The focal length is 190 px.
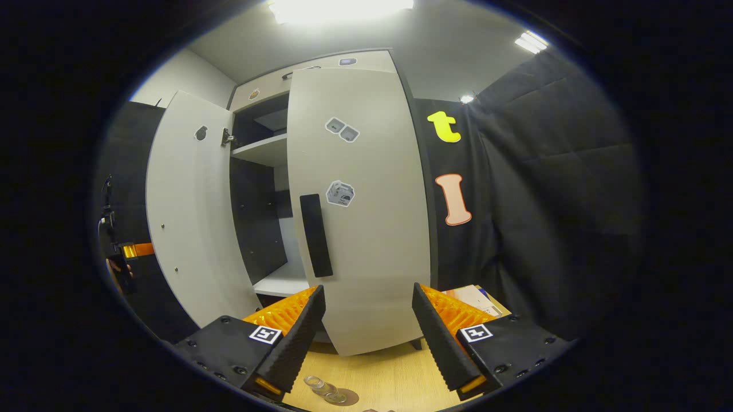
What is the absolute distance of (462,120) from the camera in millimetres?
1013

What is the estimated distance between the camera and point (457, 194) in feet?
3.049

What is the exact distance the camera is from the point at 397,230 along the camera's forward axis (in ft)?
1.146

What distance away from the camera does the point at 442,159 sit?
96.0cm

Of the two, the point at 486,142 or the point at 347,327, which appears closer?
the point at 347,327

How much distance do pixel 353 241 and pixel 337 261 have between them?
2.19 inches

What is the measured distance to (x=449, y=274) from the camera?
35.27 inches

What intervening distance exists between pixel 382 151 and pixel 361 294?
33.8 centimetres

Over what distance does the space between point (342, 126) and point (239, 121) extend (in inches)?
15.03

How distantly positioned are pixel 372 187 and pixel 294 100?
29.2 centimetres

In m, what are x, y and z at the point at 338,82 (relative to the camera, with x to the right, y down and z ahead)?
(-0.068, -0.338, 0.323)

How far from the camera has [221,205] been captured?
1.183 ft

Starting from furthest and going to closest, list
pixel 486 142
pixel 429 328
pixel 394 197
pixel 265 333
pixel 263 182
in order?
pixel 486 142 > pixel 263 182 > pixel 394 197 > pixel 429 328 > pixel 265 333

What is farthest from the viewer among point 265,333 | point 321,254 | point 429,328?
point 321,254

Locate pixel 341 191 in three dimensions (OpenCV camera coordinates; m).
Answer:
(-0.049, -0.038, 0.332)

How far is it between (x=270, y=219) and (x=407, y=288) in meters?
0.562

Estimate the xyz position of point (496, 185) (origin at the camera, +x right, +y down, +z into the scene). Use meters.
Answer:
(0.730, -0.157, 0.837)

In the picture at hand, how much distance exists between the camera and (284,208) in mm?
716

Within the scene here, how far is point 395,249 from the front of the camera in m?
0.351

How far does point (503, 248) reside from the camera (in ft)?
2.519

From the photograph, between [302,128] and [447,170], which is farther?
[447,170]

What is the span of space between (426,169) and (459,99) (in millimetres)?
1378

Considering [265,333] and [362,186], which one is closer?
[265,333]
